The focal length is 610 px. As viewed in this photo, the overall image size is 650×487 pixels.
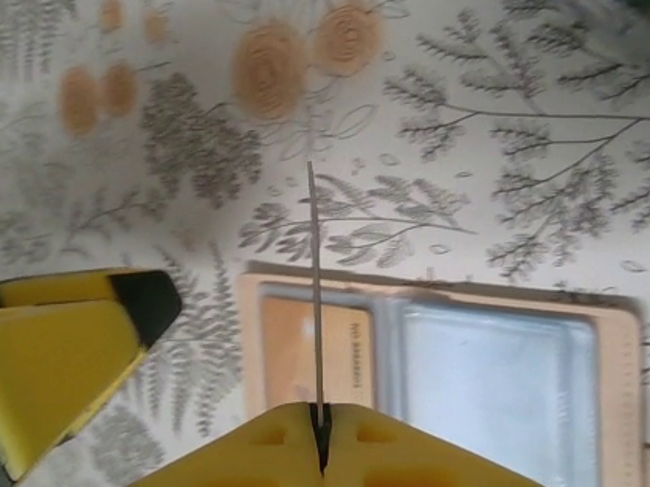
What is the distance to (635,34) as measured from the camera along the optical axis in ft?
0.542

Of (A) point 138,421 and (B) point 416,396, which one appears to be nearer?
(B) point 416,396

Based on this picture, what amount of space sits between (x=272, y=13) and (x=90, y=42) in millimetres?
134

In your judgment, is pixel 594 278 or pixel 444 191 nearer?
pixel 594 278

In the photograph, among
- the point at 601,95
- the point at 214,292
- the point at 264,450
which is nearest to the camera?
the point at 264,450

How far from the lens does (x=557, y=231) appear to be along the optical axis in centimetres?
18.7

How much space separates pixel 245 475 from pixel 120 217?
27.7 centimetres

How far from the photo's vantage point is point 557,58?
0.179 metres

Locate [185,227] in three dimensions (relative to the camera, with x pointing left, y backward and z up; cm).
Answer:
(6.8, -29.4, 0.8)

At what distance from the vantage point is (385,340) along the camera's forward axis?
0.225 meters

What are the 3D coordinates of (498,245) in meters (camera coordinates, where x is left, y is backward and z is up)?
(-0.057, -0.199, -0.001)

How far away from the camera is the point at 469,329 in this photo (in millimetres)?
207

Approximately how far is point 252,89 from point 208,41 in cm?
3.5

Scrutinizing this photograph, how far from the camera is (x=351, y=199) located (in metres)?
0.232

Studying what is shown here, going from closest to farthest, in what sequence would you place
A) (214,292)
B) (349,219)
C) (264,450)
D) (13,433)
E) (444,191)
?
(264,450) < (13,433) < (444,191) < (349,219) < (214,292)

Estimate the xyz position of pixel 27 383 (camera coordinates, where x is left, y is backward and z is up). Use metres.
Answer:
(0.065, -0.131, -0.030)

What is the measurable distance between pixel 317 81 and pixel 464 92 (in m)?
0.062

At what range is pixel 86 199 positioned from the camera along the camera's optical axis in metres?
0.345

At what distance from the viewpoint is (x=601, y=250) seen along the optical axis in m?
0.180

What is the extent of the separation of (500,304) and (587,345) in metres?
0.029

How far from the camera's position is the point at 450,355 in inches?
8.32

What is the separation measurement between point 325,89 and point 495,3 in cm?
7.2

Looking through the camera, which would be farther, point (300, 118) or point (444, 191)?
point (300, 118)
